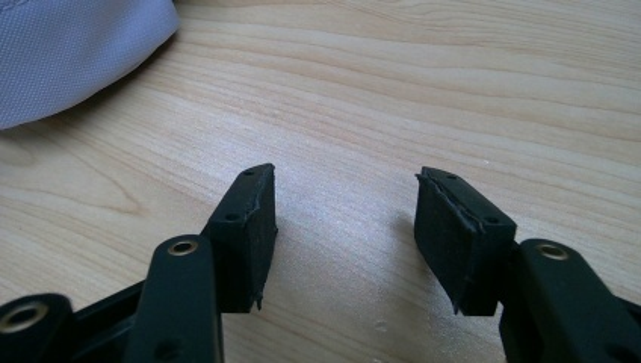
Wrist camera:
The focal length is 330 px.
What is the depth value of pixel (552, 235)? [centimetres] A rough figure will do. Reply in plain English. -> It's 11 cm away.
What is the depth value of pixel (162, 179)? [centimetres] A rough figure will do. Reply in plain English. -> It's 12 cm away.
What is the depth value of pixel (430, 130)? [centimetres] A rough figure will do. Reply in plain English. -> It's 13 cm away.
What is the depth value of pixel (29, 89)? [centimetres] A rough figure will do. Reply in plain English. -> It's 11 cm away.
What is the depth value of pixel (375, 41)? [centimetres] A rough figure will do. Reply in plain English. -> It's 16 cm away.
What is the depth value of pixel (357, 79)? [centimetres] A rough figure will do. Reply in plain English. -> It's 14 cm away.
